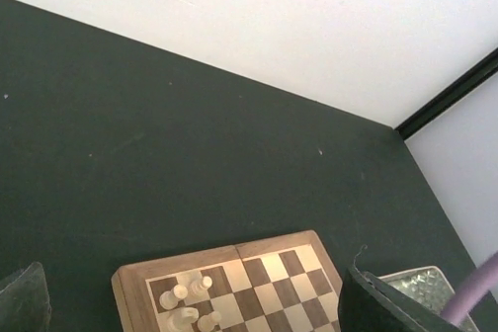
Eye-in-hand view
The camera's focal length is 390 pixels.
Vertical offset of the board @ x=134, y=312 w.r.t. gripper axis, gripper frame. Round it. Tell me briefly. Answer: A correction of 21 cm down.
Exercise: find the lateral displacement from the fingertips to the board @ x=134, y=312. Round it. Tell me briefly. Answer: I'd say 6 cm to the left.
